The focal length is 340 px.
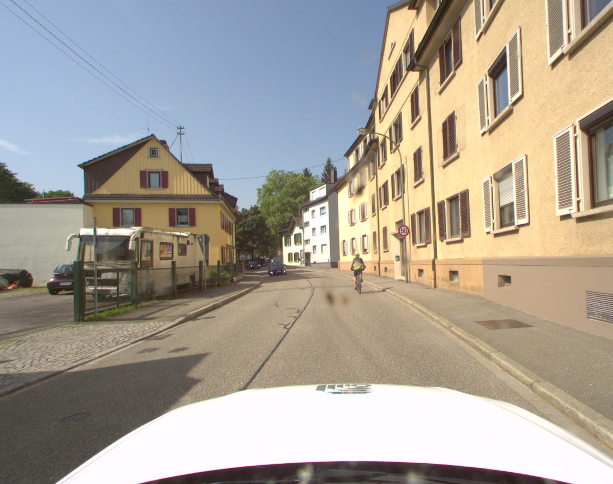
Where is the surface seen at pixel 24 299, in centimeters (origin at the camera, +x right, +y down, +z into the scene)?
(-1251, 257, 1648)

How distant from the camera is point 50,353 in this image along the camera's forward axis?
6.96 metres

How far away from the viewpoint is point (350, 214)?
111 ft

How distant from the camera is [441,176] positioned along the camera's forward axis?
12.8 metres

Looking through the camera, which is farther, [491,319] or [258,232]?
[258,232]

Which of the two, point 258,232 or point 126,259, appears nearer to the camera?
point 126,259

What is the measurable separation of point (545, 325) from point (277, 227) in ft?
235

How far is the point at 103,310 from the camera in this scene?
10934 mm

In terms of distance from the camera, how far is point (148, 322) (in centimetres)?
980

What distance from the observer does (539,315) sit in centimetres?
657

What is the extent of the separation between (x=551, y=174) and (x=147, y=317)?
1084cm

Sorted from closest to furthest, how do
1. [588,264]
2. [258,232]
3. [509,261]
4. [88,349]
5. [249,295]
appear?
1. [588,264]
2. [88,349]
3. [509,261]
4. [249,295]
5. [258,232]

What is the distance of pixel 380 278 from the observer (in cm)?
2160

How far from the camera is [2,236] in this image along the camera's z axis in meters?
22.8

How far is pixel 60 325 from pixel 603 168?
12.6 metres

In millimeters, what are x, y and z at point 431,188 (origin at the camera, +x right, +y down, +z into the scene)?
(5289, -2220, 13827)

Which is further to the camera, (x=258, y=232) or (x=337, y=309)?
(x=258, y=232)

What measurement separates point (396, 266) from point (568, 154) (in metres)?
14.5

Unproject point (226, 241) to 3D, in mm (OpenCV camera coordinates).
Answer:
(-6663, 39, 29757)

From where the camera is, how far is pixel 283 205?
80.2m

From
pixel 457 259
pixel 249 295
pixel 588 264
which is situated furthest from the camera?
pixel 249 295

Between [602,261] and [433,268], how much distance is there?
28.4 ft

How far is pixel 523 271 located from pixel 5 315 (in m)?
14.8
